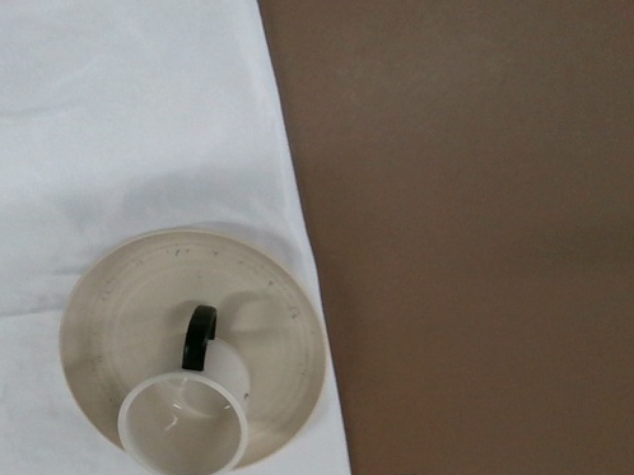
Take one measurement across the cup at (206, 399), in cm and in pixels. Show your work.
Physical size ≈ 11.4 cm
Endpoints: (150, 469), (240, 357)
Size in pixels = √((240 - 150)² + (469 - 357)²) = 144 px
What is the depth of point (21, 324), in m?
0.437
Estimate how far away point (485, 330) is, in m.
0.427
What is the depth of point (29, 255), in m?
0.415
